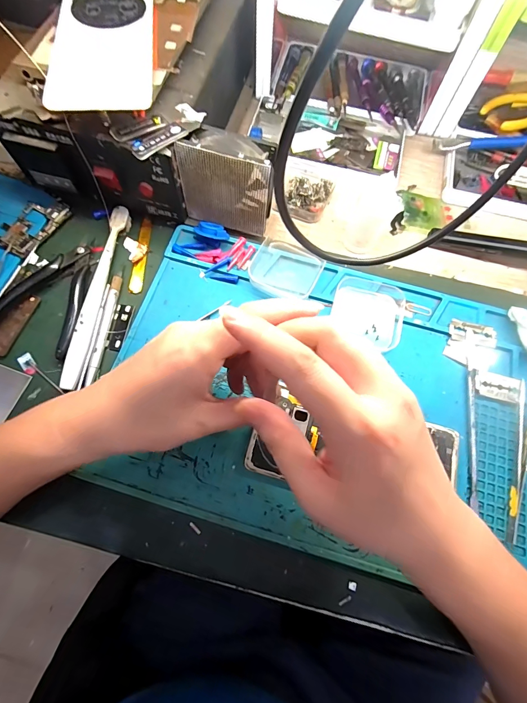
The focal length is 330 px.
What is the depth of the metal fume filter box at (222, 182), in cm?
29.8
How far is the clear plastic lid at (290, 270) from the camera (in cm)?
31.7
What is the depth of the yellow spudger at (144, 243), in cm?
32.7
